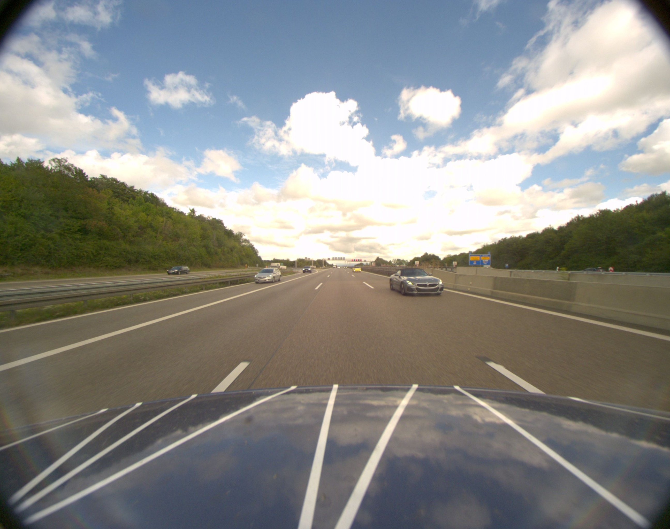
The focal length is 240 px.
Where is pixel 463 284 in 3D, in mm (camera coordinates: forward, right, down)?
(13131, 7071, 981)

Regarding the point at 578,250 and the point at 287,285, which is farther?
the point at 578,250

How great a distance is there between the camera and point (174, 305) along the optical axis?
35.7 ft

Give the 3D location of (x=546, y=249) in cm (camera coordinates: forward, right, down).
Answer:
(7694, 6864, -578)

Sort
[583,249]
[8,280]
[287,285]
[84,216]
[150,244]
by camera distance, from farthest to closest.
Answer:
[583,249] → [150,244] → [84,216] → [8,280] → [287,285]

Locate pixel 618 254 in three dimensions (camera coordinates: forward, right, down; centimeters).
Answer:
(4913, 5900, -268)

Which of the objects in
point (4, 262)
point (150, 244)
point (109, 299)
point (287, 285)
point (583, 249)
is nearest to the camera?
point (109, 299)

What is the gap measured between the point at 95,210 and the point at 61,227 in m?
6.16

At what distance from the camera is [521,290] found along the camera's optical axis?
8889 mm

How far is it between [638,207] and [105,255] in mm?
112115

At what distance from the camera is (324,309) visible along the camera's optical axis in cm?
895

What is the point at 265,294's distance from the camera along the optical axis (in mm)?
13977

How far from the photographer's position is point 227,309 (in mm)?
9409

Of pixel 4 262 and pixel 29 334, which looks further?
pixel 4 262

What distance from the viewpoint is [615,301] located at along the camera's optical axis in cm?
592

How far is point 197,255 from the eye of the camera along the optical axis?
64239 mm

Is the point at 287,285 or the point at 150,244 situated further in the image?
the point at 150,244

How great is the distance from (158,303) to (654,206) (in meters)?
93.1

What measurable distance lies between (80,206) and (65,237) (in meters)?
6.21

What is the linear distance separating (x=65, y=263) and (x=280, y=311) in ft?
126

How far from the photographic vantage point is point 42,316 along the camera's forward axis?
25.4 feet

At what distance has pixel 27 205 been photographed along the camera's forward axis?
28163 mm

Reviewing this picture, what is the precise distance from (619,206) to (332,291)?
78.0 meters
